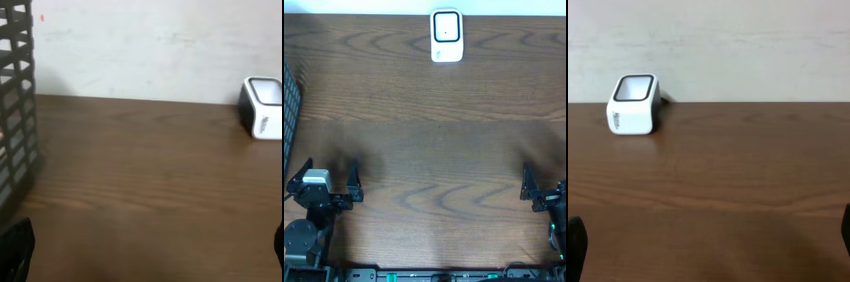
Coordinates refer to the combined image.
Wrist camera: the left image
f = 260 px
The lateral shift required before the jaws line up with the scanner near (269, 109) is 213 mm right.
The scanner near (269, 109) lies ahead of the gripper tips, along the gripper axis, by 376 mm.
